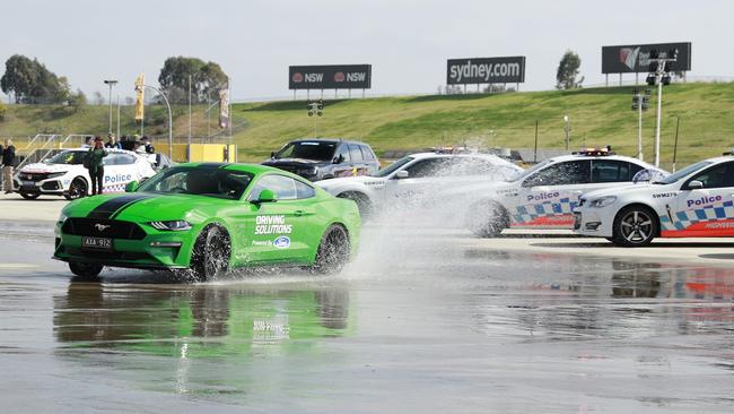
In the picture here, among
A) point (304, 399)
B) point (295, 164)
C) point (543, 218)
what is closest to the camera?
point (304, 399)

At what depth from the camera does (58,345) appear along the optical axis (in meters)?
10.2

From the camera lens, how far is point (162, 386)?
8.37 meters

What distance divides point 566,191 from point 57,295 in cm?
1392

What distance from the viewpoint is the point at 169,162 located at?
46719 millimetres

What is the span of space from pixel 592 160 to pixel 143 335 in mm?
16839

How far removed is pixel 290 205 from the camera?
17000 millimetres

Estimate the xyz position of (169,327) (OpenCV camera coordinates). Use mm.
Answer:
(-1504, 918, 11500)

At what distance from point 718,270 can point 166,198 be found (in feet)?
25.1

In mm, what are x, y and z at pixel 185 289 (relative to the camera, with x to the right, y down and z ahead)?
(-1807, 816, 15016)

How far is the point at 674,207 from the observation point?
24125 millimetres

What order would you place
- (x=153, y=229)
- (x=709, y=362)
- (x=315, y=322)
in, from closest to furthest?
(x=709, y=362)
(x=315, y=322)
(x=153, y=229)

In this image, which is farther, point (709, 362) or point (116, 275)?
point (116, 275)

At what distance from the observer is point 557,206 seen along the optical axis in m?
26.3

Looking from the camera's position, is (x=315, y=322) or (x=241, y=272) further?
(x=241, y=272)

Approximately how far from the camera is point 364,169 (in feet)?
112

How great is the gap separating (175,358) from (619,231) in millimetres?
15618

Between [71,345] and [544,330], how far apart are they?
150 inches

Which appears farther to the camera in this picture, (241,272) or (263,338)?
(241,272)

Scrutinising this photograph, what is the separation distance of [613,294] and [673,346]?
473 centimetres

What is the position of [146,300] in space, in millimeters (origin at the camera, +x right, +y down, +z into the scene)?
(-2009, 848, 13711)

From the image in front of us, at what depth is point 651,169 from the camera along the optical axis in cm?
2670

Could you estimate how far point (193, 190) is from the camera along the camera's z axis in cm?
1656
